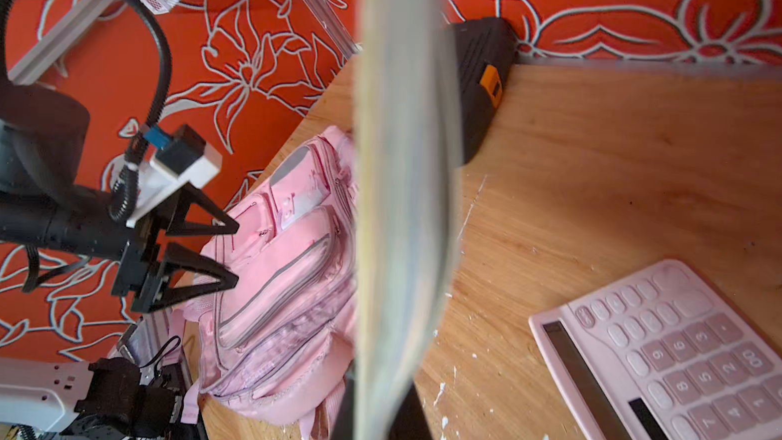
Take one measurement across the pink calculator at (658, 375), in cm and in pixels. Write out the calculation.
Real span ≈ 14.6 cm
Edge pixels: (573, 412), (756, 334)
Apparent span = sqrt((756 - 573)^2 + (412 - 334)^2) = 199 px
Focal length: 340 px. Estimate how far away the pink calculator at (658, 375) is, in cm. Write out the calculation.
Distance = focal length * real span / apparent span = 340 * 14.6 / 199 = 24.9 cm
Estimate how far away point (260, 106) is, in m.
0.836
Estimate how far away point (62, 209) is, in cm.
29.0
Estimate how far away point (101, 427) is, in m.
0.455
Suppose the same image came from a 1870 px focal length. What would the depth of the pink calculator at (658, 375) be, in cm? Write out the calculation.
Distance = focal length * real span / apparent span = 1870 * 14.6 / 199 = 137.2 cm
